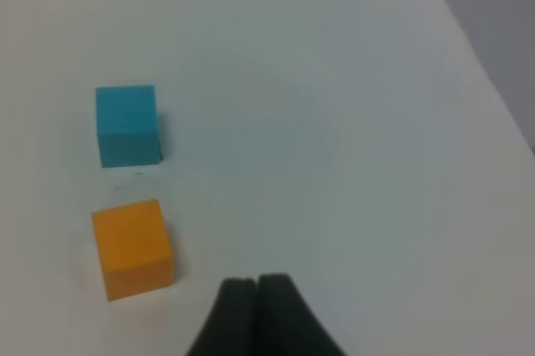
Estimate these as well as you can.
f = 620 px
Query: To bring the blue cube at (125, 110) to the middle of the view, should the viewport pan left or right?
Result: left
Query: If objects in the photo were listed from top to bottom, which of the blue cube at (125, 110) or the small plain orange cube at (137, 260) would come earlier?
Result: the blue cube
Query: In a Cartesian frame with y pointing up over the image, would subtracting the y of the blue cube at (125, 110) from the y of the small plain orange cube at (137, 260) give a positive or negative number?
Result: negative
